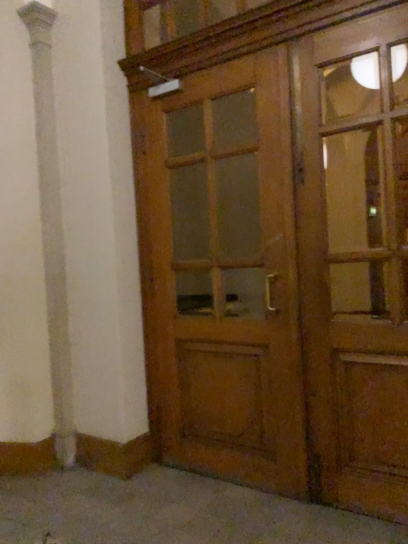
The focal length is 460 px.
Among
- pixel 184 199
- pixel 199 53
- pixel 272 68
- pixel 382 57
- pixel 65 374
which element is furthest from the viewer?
pixel 65 374

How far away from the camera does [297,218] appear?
2.61 meters

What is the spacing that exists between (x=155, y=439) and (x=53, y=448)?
0.75m

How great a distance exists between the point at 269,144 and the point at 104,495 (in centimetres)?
237

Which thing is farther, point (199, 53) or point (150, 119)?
point (150, 119)

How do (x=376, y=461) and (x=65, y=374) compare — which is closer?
(x=376, y=461)

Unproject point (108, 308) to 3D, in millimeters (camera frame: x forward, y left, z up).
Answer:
(3146, 654, -291)

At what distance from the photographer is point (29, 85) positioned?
3273 mm

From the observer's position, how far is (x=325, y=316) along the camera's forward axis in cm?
254

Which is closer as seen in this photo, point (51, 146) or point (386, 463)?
point (386, 463)

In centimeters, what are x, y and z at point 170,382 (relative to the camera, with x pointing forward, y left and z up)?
(316, 23, -81)

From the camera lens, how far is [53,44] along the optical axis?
3.25 m

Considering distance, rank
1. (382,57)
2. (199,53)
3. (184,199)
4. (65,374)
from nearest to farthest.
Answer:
1. (382,57)
2. (199,53)
3. (184,199)
4. (65,374)

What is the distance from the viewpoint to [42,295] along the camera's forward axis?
3.28 metres

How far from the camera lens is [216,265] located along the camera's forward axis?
2859 mm

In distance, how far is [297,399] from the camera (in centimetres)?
263

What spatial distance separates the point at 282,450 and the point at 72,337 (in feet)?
5.47

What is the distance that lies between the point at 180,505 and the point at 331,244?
174 cm

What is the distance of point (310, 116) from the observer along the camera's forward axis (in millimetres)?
2545

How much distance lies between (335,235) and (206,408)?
142 centimetres

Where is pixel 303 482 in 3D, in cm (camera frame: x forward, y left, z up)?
(262, -58, -124)

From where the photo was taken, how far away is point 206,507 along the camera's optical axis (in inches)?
103

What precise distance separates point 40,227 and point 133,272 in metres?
0.75
